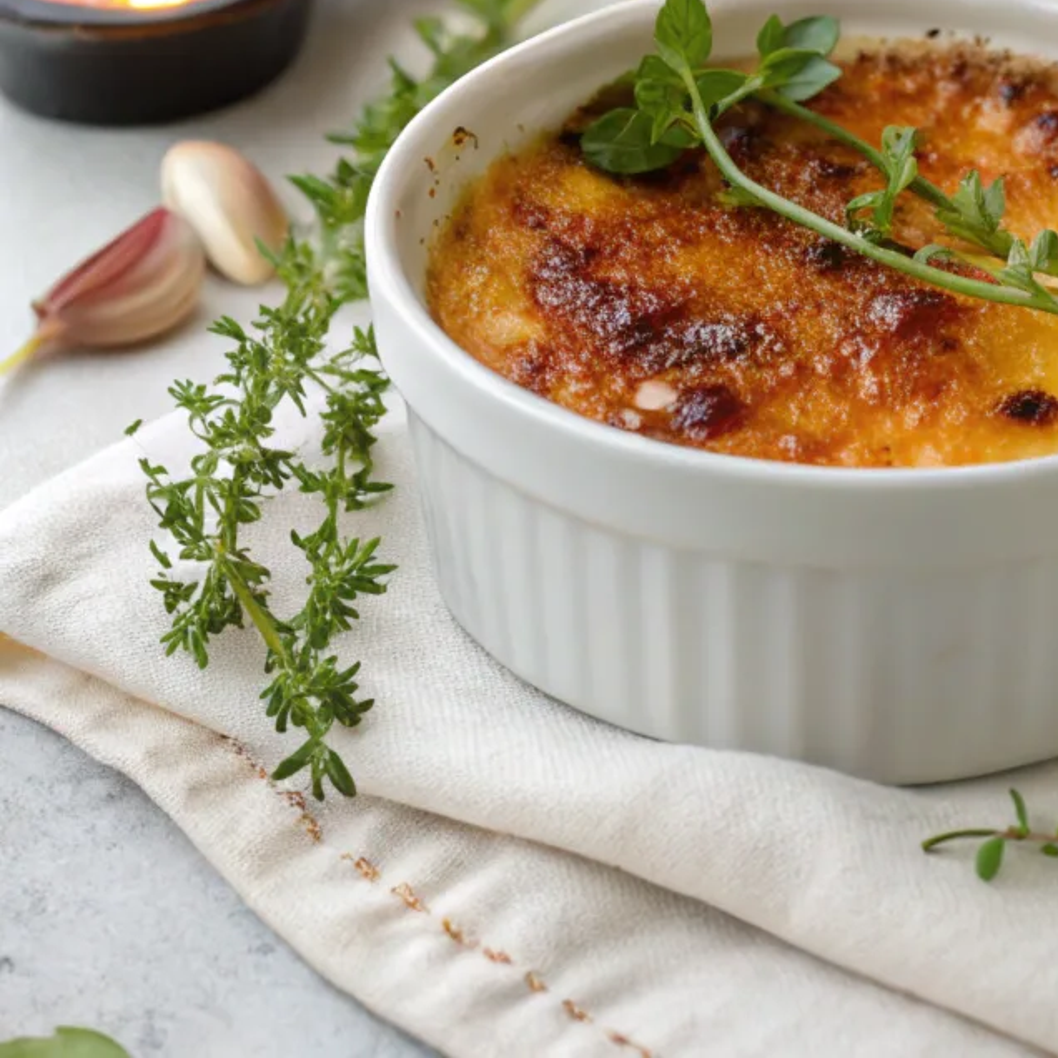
Query: What's the camera's distance to the herb stem at x=855, y=238?
A. 169.1cm
B. 82.0cm
C. 39.8cm
Result: C
Query: How far into the scene is the fresh thyme sprig at x=331, y=388, counting from the camera?
A. 43.4cm
B. 23.5cm
Result: A
Query: What's the z-distance of the garlic clove at x=225, y=207 from the camera?
A. 18.4cm
B. 11.4cm
C. 29.8cm
D. 48.1cm
Result: D
Query: Compute the depth of the caramelized sugar crust at x=857, y=323 in camera coordinates.
A. 77.0cm
B. 39.8cm
C. 148.7cm
Result: B
Query: How far is the white ceramic ramekin at x=864, y=549 from me, looking through this camera?
A. 37.0cm
B. 52.5cm
C. 26.0cm
Result: A
Query: How far away does the spot at pixel x=1005, y=614 sit from the point where this was shot?
A. 18.5cm
B. 37.8cm
C. 77.5cm
Result: B
